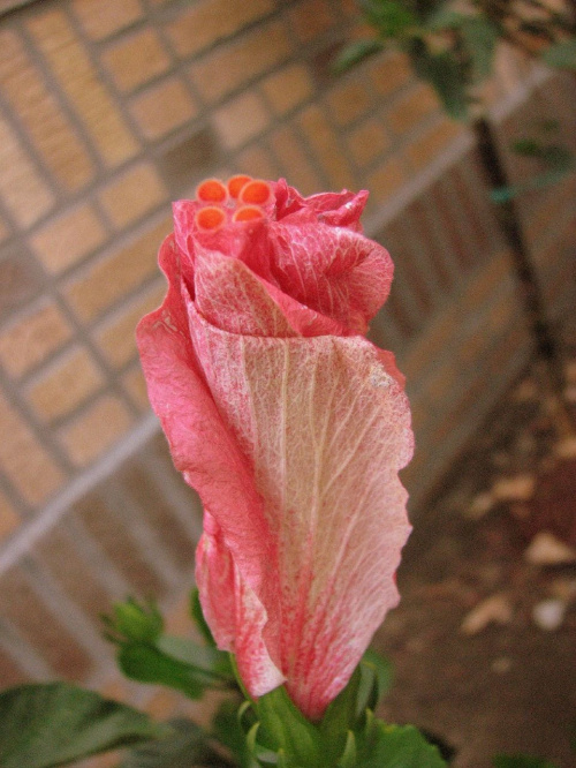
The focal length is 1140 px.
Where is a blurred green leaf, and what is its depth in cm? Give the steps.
Location: (160, 669)
Edges: (118, 653), (205, 686)
Size in the image = √((205 - 118)² + (686 - 653)²) = 93 px
Actual size ≈ 1.9 cm
Distance = focal length × actual size / size in the image = 1140 × 1.9 / 93 = 23.3 cm
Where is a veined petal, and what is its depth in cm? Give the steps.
Location: (315, 490)
Edges: (297, 338), (335, 694)
Size in the image = √((335 - 297)² + (694 - 338)²) = 358 px
Actual size ≈ 5.1 cm
Distance = focal length × actual size / size in the image = 1140 × 5.1 / 358 = 16.2 cm
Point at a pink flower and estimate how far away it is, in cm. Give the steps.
Location: (285, 426)
Edges: (257, 181), (317, 716)
Size in the image = √((317 - 257)² + (716 - 181)²) = 538 px
Actual size ≈ 7.5 cm
Distance = focal length × actual size / size in the image = 1140 × 7.5 / 538 = 15.9 cm
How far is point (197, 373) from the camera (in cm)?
15.7
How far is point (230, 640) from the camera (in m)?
0.171
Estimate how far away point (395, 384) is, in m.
0.157
